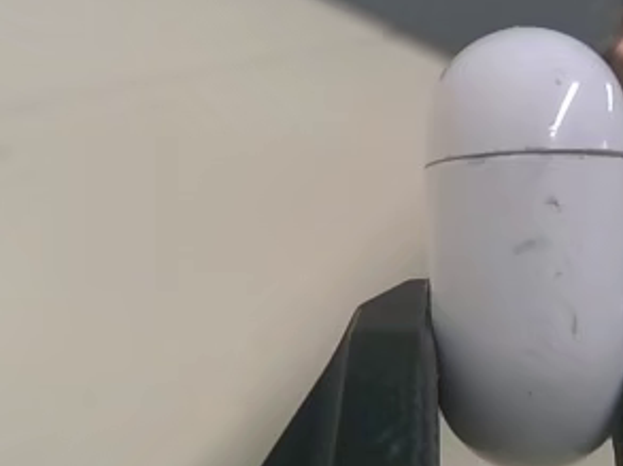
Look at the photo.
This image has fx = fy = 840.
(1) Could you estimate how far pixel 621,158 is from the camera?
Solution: The camera is 7.6cm from pixel 621,158.
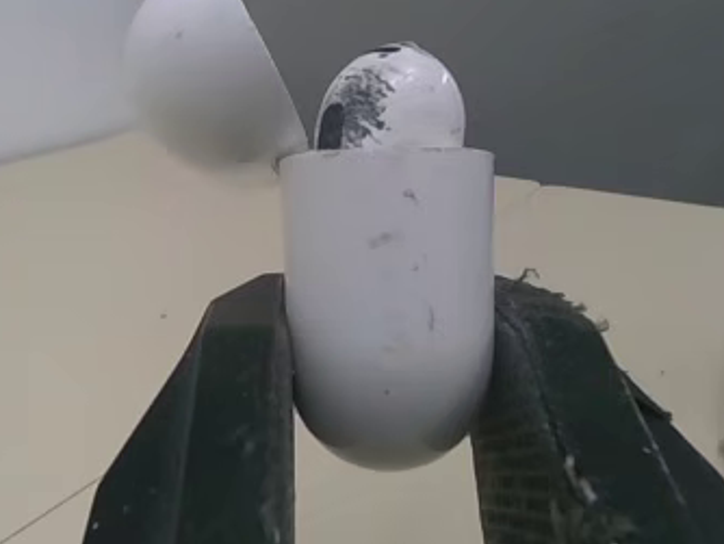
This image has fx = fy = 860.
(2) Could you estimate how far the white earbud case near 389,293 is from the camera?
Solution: The camera is 7.7cm from the white earbud case near 389,293.
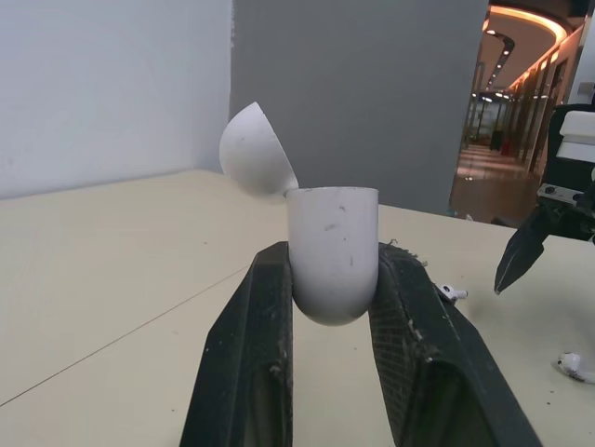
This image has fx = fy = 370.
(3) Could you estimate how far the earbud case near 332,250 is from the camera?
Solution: The camera is 7.8cm from the earbud case near 332,250.
